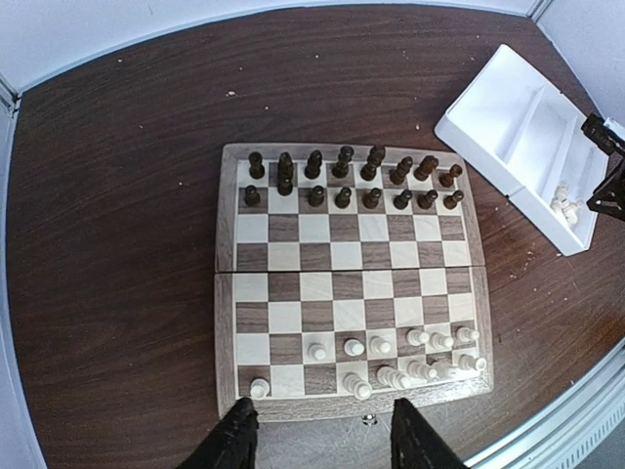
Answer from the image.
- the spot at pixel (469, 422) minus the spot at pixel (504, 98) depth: -13.7 cm
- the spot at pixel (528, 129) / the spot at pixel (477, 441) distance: 46.3 cm
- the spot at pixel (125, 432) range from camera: 27.0 cm
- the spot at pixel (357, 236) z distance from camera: 33.1 cm
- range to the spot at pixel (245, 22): 43.8 cm
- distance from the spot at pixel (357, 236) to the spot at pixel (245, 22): 39.7 cm
